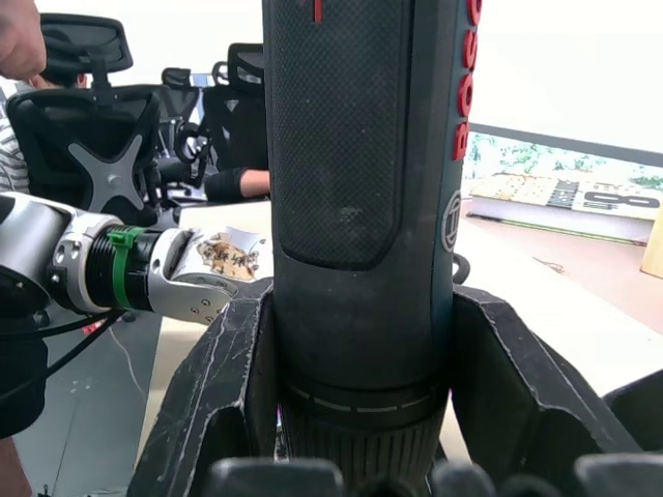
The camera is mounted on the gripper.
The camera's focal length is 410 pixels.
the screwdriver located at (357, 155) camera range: 6.2 cm.
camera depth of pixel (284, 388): 8.3 cm.
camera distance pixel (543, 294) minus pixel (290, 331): 30.3 cm.
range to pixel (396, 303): 6.9 cm.
